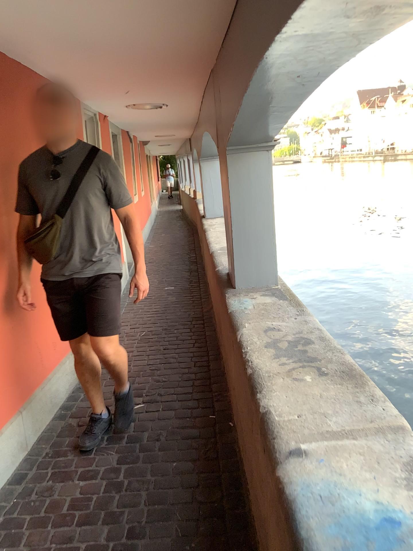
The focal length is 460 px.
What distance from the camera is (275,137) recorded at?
2.50m

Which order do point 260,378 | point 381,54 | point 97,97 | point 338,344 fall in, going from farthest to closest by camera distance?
point 97,97 > point 338,344 > point 260,378 > point 381,54

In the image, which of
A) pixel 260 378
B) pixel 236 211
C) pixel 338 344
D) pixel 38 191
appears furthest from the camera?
pixel 236 211

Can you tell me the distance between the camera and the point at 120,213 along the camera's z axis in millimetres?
2256

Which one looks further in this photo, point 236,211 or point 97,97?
point 97,97

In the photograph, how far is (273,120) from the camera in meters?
2.11

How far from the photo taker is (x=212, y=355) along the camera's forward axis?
333 cm

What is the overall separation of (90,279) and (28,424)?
850mm

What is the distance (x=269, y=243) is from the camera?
280 centimetres

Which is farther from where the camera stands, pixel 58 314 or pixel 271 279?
pixel 271 279

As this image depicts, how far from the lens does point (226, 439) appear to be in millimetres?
2354

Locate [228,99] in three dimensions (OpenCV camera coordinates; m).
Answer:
(0.10, -0.80, 2.11)

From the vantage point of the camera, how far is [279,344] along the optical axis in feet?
6.48

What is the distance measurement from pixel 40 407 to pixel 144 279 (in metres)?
0.95

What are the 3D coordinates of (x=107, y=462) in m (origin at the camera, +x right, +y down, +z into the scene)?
(-0.48, 0.91, 2.22)

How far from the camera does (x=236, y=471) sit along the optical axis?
2.11m

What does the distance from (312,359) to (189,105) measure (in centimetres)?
300

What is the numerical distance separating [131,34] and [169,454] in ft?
6.41

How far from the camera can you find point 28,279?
2.43m

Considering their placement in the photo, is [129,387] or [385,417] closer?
[385,417]

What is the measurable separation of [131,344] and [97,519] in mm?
1847

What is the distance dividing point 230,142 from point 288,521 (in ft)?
6.63

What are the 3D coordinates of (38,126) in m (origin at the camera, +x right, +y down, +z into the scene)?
(-0.87, -0.75, 2.36)
